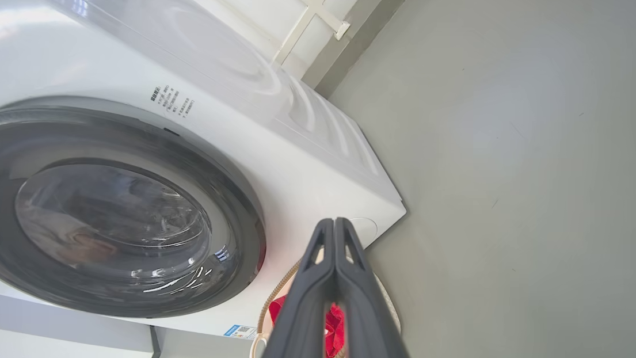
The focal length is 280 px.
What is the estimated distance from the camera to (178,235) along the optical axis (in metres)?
0.521

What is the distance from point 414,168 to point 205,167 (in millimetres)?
420

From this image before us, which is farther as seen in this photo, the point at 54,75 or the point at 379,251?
the point at 379,251

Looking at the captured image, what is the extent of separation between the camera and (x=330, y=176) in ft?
1.491

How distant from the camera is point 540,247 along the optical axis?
352 millimetres

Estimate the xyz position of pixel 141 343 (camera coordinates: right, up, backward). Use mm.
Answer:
(-870, -814, -1381)

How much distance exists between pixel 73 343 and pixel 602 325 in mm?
1749

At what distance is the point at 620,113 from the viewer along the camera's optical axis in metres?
0.337

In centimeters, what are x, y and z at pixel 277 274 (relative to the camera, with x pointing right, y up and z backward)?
(-8.3, -19.9, -59.1)

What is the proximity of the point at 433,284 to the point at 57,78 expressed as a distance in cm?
57.8

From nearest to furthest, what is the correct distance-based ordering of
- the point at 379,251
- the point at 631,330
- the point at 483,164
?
the point at 631,330
the point at 483,164
the point at 379,251

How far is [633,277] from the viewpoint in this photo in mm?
268

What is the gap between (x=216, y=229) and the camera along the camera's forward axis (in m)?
0.470

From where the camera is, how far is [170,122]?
36.4cm

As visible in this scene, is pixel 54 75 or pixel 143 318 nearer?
pixel 54 75

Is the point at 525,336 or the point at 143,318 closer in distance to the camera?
the point at 525,336

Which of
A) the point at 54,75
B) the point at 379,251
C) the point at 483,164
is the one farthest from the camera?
the point at 379,251

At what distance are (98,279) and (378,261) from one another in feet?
1.765

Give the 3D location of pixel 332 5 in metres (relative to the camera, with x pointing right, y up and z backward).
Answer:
(0.058, 0.651, -1.050)

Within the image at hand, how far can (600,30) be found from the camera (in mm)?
397

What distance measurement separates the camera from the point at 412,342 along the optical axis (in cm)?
44.0

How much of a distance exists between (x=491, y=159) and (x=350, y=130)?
32.1 centimetres

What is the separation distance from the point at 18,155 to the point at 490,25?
2.755ft
